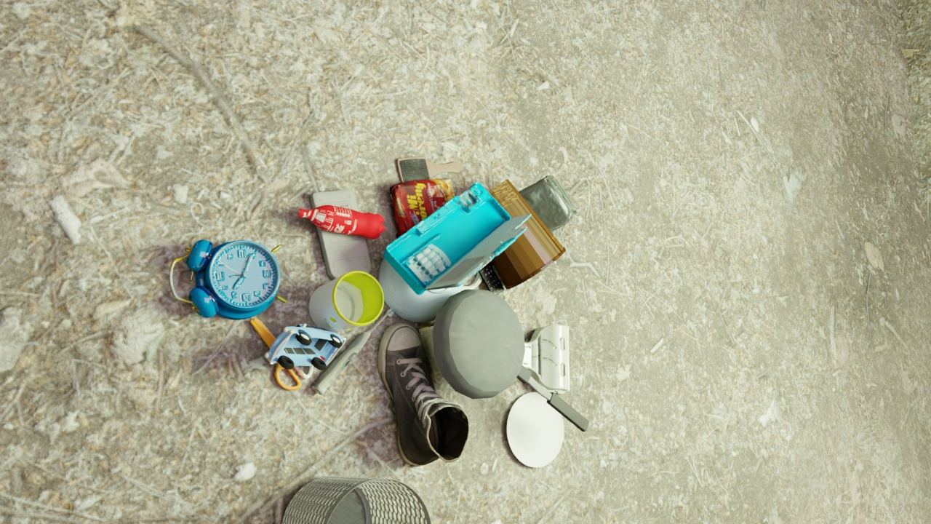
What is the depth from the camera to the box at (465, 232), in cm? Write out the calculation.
Edge pixels: (419, 294), (526, 213)
Real span across the line of sight ≈ 21.8 cm
Span in pixels = √((526 - 419)² + (294 - 213)²) = 134 px
Focal length ≈ 670 px
Depth = focal length · real span / span in pixels = 670 · 21.8 / 134 = 109.0 cm
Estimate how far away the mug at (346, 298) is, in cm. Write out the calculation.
Edge pixels: (308, 303), (384, 303)
Real span across the line of sight ≈ 11.6 cm
Span in pixels = 384 - 308 = 76 px
Depth = focal length · real span / span in pixels = 670 · 11.6 / 76 = 102.3 cm
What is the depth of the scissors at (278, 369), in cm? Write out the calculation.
Edge pixels: (249, 322), (302, 384)
Real span across the line of sight ≈ 12.3 cm
Span in pixels = √((302 - 249)² + (384 - 322)²) = 82 px
Depth = focal length · real span / span in pixels = 670 · 12.3 / 82 = 100.5 cm
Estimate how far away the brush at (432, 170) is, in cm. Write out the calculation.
Edge pixels: (396, 170), (461, 165)
Real span across the line of sight ≈ 12.0 cm
Span in pixels = √((461 - 396)² + (170 - 165)²) = 65 px
Depth = focal length · real span / span in pixels = 670 · 12.0 / 65 = 123.7 cm
